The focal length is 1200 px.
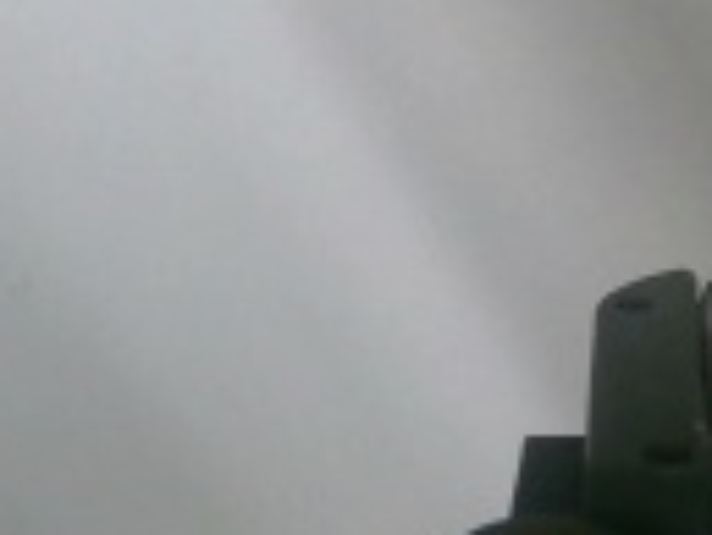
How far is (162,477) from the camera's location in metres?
0.22

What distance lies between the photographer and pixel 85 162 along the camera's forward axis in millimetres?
222

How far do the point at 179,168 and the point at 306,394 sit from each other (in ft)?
0.14

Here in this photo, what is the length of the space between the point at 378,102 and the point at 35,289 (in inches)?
2.65

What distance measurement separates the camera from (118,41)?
0.720 ft

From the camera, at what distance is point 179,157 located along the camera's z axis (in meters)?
0.22

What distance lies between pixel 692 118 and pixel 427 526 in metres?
0.09

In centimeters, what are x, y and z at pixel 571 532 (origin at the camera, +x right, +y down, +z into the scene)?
(1.3, 1.7, 7.4)

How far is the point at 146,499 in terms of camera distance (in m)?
0.22

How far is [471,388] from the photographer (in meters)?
0.21

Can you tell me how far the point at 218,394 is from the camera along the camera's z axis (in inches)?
8.69

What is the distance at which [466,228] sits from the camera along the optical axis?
0.21 metres

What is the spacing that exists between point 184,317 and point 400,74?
56 mm

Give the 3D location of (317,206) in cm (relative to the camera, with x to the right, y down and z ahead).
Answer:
(-0.5, -1.0, 21.5)

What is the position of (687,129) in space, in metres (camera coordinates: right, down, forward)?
(0.057, -0.024, 0.203)

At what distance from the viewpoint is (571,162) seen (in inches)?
8.14

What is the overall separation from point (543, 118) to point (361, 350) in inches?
2.02
